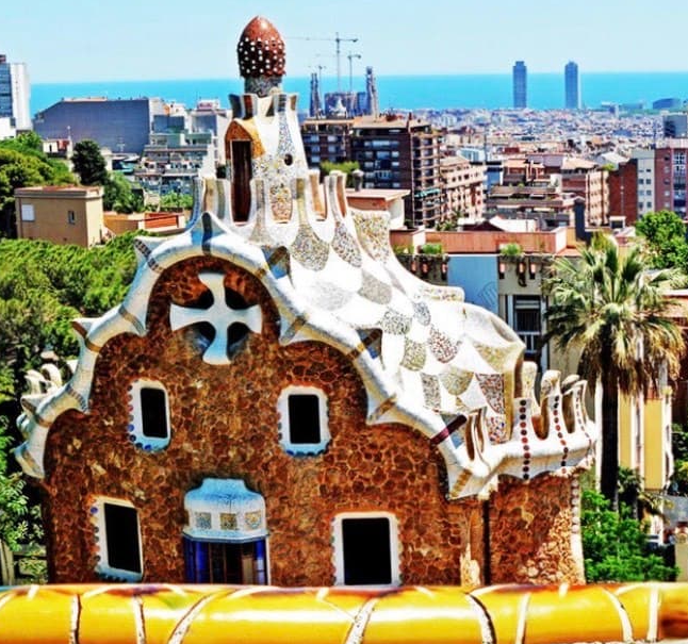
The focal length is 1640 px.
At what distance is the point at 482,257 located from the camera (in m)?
36.9

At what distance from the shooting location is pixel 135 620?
22.1ft

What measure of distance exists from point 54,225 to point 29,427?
51242 mm

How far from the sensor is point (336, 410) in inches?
707

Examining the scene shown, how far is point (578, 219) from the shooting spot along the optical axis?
77579 millimetres

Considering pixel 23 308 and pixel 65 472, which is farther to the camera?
pixel 23 308

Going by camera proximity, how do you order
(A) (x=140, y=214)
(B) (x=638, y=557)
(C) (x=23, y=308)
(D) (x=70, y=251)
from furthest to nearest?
(A) (x=140, y=214), (D) (x=70, y=251), (C) (x=23, y=308), (B) (x=638, y=557)

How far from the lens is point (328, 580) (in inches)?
718

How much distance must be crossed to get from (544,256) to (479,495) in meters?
19.0

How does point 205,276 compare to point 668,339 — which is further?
point 668,339

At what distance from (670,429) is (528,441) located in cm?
2439

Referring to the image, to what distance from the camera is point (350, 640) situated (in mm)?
6614

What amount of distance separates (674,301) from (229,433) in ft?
55.9

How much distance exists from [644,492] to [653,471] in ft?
5.03

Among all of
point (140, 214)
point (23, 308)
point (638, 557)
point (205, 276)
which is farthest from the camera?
point (140, 214)

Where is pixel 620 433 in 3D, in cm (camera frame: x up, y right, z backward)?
(-244, 602, -3590)

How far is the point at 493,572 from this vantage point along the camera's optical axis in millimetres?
19037

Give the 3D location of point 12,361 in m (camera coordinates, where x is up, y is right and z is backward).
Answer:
(-1.02, -8.60, -42.50)

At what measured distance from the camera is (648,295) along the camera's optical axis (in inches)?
1221

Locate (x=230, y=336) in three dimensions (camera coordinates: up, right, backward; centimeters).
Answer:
(-16, -125, -1804)

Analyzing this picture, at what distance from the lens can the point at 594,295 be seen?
31.0 metres

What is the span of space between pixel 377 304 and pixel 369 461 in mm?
2010

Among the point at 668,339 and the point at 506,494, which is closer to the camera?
the point at 506,494
